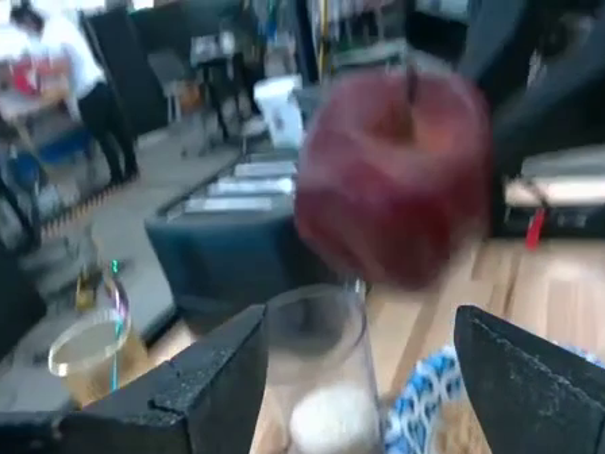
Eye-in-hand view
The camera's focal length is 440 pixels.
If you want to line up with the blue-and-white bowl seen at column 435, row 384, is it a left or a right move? right
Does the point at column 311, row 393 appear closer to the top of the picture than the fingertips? no
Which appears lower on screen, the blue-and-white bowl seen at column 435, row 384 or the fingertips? the blue-and-white bowl seen at column 435, row 384
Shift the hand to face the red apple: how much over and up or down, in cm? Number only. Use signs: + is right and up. (0.7, 3.4)
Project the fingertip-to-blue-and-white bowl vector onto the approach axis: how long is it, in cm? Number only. 20.3
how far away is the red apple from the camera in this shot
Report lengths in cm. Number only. 10.5
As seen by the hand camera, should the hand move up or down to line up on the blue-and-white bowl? down
